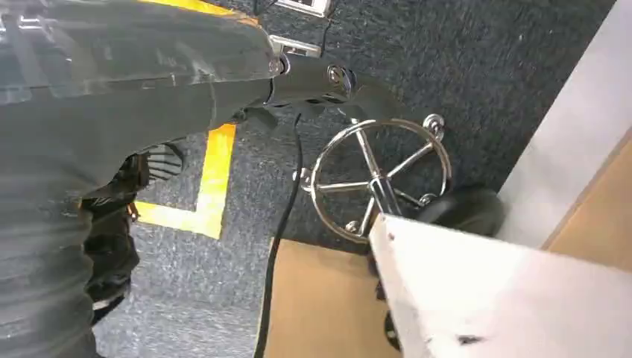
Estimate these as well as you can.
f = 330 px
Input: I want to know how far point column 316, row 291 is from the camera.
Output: 77.2 cm
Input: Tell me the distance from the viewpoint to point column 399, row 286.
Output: 12.9 cm
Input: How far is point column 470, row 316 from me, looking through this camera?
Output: 11.9 cm
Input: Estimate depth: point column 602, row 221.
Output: 59.1 cm
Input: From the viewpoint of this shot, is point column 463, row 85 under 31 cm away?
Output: no
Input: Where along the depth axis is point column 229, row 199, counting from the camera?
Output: 84.6 cm
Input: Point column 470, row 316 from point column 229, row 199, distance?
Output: 78.0 cm
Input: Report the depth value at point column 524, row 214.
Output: 75.5 cm
